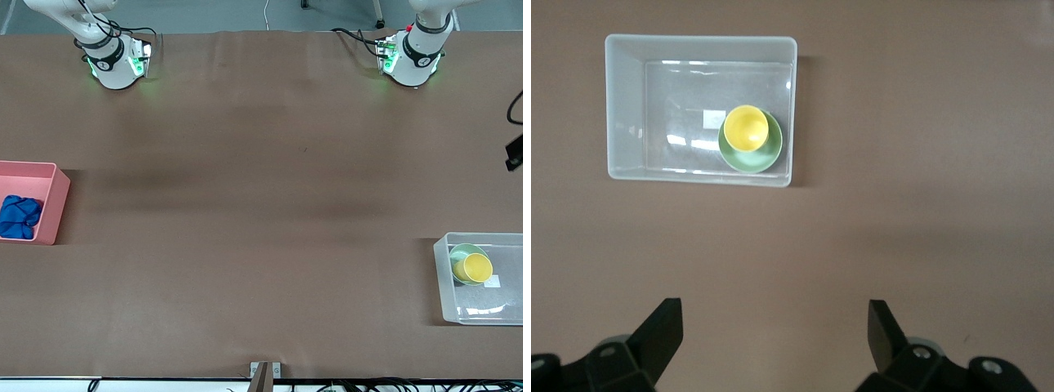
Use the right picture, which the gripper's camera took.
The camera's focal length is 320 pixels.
Looking at this photo, is the box @ (621, 107) or the spot at pixel (586, 256) farther from where the picture was taken? -> the spot at pixel (586, 256)
Camera distance of the spot at pixel (696, 201)? -> 0.643 m
Taking 2 m as the threshold, is the spot at pixel (712, 259) beyond it from the camera? (yes/no) -> no
